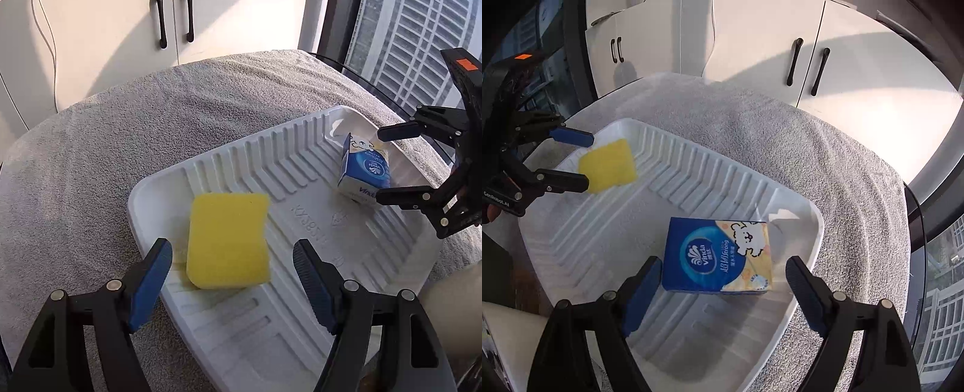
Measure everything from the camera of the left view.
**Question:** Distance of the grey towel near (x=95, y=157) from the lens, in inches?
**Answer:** 7.8

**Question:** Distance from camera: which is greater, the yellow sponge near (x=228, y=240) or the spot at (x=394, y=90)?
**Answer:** spot at (x=394, y=90)

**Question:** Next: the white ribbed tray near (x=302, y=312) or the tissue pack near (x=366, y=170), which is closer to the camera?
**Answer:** white ribbed tray

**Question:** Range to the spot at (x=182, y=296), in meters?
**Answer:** 0.116

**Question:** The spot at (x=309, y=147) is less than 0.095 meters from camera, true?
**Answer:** No.

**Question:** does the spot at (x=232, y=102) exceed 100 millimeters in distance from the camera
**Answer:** Yes.

